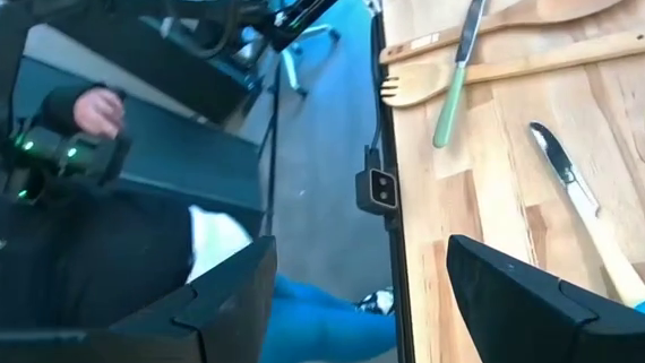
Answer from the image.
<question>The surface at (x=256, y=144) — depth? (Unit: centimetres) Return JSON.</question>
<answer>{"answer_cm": 271.0}</answer>
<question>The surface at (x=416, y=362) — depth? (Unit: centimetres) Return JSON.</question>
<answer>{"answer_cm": 37.5}</answer>
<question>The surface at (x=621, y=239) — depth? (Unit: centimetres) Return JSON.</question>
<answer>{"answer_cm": 27.6}</answer>
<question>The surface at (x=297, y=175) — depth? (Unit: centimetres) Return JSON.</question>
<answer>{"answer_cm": 218.9}</answer>
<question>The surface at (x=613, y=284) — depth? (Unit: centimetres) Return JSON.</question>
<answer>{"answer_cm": 26.9}</answer>
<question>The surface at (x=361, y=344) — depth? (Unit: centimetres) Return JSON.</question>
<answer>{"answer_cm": 102.9}</answer>
